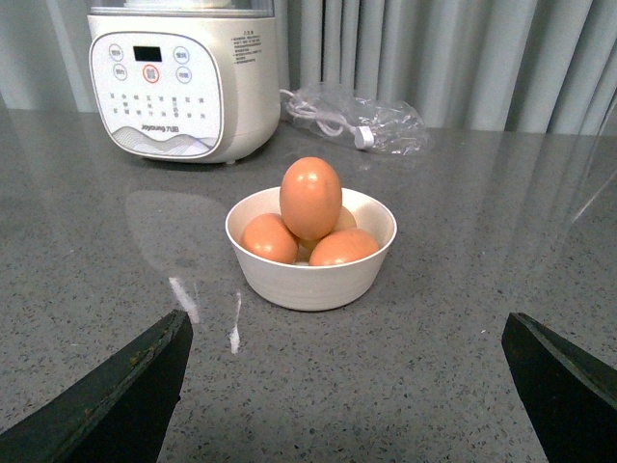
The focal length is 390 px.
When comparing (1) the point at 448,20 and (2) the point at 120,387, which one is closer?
(2) the point at 120,387

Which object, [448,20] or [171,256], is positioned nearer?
[171,256]

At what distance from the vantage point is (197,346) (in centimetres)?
22.8

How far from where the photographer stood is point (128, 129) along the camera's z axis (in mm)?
436

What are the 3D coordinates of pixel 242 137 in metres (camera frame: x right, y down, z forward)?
(-0.079, -0.116, 0.452)

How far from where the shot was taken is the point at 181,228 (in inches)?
13.87

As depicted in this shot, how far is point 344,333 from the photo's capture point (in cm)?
23.8

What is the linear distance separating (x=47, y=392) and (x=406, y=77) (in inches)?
25.32

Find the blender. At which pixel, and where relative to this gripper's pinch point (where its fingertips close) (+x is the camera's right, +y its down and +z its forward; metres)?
(184, 87), offset (-0.139, -0.179, 0.301)

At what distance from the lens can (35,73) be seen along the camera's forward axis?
2.333ft

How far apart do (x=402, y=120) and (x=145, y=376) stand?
1.716 feet

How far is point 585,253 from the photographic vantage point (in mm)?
325

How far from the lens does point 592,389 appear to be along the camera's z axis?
0.235 ft

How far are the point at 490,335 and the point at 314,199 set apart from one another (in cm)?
13.9

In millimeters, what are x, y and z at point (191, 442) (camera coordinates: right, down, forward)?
(-55, 96, 177)

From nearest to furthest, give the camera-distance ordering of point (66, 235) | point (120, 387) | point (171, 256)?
1. point (120, 387)
2. point (171, 256)
3. point (66, 235)

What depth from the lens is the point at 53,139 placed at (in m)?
0.587

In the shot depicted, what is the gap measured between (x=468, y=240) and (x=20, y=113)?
826 mm
